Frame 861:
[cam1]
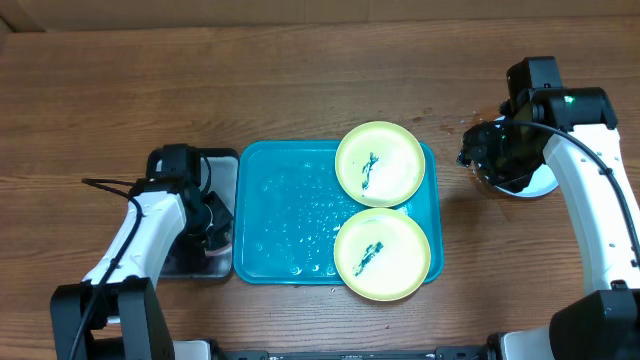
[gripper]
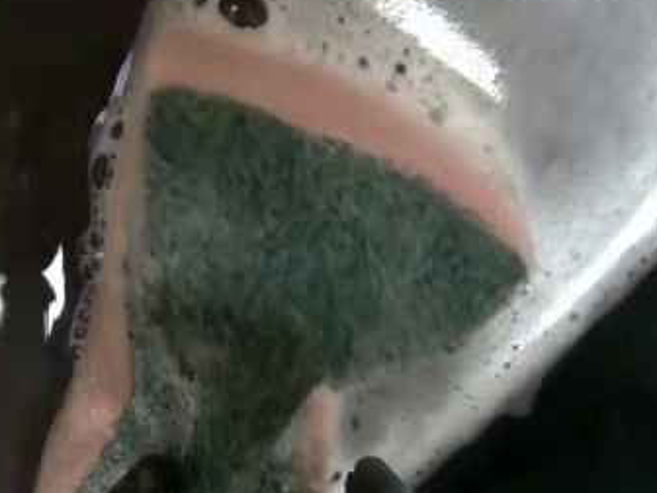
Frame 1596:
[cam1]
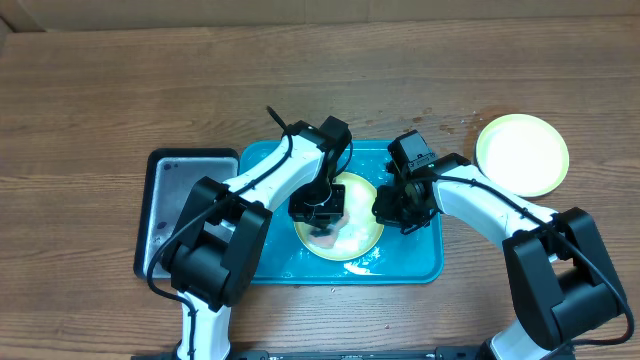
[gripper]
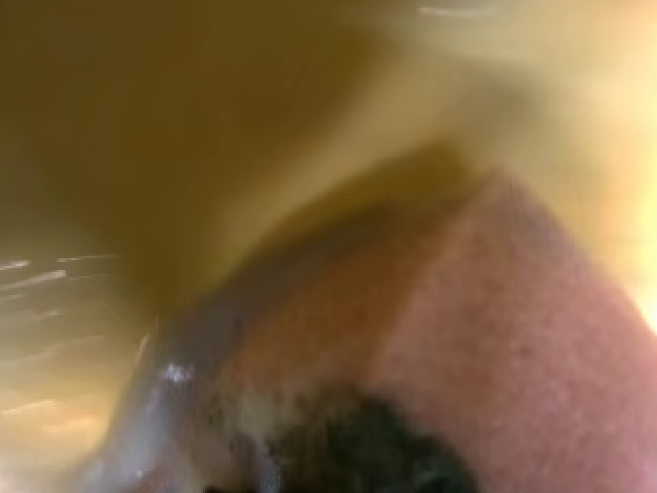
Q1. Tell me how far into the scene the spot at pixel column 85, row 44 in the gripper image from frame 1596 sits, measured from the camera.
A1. Its depth is about 6.6 centimetres.

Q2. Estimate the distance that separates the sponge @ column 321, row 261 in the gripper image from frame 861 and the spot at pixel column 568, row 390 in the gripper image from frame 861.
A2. It comes to 4.7 centimetres.

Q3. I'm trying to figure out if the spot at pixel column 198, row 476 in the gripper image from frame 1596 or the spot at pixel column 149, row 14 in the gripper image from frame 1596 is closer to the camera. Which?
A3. the spot at pixel column 149, row 14 in the gripper image from frame 1596

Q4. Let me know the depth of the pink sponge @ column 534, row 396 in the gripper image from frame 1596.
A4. Depth: 8.5 centimetres.

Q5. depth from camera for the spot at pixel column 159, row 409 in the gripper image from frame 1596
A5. Roughly 9.0 centimetres.

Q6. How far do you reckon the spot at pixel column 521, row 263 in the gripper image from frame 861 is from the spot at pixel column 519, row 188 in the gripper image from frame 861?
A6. About 1.3 centimetres.

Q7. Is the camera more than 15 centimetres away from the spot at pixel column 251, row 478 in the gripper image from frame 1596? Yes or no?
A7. No.

